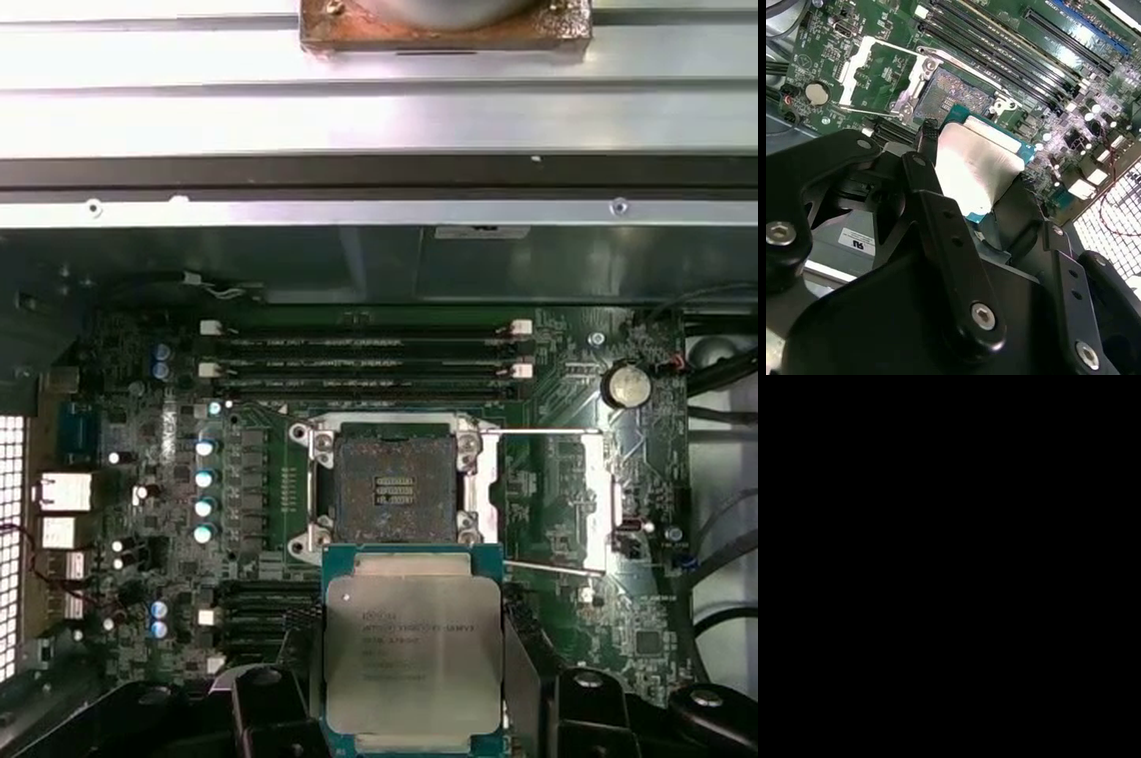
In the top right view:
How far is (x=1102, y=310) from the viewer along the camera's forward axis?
9.9 cm

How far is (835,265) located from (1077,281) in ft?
0.53

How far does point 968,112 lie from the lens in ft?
0.45

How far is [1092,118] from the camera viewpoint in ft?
0.93

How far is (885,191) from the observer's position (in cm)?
10.6

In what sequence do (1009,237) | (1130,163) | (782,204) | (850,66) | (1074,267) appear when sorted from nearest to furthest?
(782,204), (1074,267), (1009,237), (850,66), (1130,163)

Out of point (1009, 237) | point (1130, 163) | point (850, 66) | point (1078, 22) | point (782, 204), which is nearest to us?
point (782, 204)

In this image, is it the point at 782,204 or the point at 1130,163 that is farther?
the point at 1130,163

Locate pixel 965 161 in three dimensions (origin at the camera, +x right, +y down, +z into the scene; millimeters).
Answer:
(5, -12, 146)

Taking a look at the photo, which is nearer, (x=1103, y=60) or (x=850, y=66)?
(x=850, y=66)

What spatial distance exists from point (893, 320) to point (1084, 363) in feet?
0.13

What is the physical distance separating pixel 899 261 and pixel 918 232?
0.01 metres

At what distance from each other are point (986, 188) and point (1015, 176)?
0.01 metres

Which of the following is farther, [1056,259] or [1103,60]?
[1103,60]

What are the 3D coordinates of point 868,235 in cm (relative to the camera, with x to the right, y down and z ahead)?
(-6.8, 3.8, 24.7)

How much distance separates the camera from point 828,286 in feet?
0.67

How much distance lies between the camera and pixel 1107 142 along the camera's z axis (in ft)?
0.98

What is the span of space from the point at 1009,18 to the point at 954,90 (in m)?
0.07

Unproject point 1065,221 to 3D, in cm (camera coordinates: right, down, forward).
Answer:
(11.9, 3.6, 33.0)

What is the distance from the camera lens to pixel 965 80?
27.2cm

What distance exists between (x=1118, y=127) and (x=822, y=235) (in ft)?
0.91

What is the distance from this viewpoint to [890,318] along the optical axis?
0.06m

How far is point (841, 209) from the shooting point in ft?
0.33
